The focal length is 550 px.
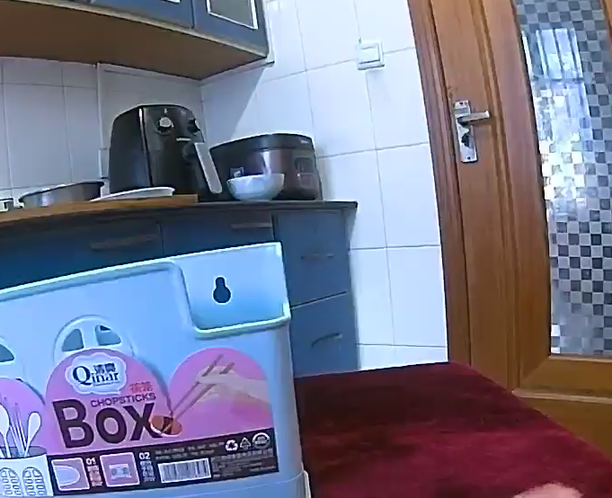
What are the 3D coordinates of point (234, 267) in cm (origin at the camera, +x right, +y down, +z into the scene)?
(-4.1, 1.0, 31.4)

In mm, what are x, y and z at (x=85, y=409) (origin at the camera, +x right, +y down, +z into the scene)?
(-110, 76, 250)

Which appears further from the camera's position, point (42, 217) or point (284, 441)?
point (42, 217)

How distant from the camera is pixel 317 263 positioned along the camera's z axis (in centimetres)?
153.4

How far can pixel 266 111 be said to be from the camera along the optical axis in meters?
1.838

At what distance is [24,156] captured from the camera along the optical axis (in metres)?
1.317

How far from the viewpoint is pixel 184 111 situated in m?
1.399

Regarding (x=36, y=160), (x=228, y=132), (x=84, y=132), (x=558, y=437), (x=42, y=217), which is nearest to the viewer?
(x=558, y=437)

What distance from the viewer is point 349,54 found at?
5.499ft

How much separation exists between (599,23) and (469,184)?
63.1cm

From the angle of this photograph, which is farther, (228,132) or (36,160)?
(228,132)

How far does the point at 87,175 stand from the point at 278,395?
140.7 centimetres

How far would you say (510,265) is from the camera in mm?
1469

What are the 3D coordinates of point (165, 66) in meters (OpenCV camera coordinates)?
(-0.440, -0.624, 1.718)

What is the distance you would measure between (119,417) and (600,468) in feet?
0.894

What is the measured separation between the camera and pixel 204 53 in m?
1.676

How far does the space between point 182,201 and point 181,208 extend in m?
0.015

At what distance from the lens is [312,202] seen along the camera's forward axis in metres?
1.492

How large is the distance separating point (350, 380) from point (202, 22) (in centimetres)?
131.5

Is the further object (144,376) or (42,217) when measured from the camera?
(42,217)

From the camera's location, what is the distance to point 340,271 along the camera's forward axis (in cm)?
164.7

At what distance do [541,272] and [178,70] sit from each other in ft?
4.282

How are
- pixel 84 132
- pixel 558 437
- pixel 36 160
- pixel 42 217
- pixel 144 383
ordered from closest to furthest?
pixel 144 383, pixel 558 437, pixel 42 217, pixel 36 160, pixel 84 132
